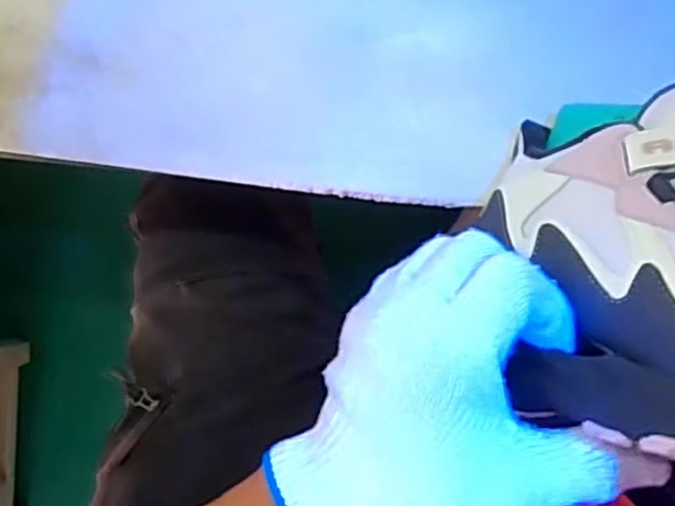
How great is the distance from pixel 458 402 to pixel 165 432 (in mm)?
265

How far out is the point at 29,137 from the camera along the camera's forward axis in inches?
14.74

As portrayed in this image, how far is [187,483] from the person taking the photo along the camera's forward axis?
48.0 cm

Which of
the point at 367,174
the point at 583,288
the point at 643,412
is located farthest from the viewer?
the point at 367,174

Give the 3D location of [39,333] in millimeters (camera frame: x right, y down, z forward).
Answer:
(-476, 127, 1109)

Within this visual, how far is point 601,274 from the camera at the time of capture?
300 millimetres

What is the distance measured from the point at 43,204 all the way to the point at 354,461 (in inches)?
36.82

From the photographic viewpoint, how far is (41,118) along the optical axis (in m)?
0.372

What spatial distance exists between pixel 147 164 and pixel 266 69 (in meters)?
0.086

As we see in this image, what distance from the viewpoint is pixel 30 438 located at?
3.593 feet

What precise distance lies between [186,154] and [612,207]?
21.7 centimetres

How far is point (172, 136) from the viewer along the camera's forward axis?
0.386 metres

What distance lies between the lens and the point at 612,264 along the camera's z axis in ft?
0.981

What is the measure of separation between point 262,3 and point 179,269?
0.730 feet

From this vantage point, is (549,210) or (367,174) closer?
(549,210)

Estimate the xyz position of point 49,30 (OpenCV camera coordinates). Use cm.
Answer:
(-16.1, -12.4, 37.0)

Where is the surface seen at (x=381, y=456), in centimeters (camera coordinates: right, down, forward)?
(1.6, 7.9, 29.5)

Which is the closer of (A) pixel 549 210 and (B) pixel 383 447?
(B) pixel 383 447

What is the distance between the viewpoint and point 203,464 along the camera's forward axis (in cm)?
48.5

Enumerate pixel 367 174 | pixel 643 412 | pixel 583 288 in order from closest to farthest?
pixel 643 412, pixel 583 288, pixel 367 174

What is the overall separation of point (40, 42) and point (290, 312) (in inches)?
10.41

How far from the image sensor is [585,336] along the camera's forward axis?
0.310m

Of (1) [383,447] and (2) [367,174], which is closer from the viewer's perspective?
(1) [383,447]
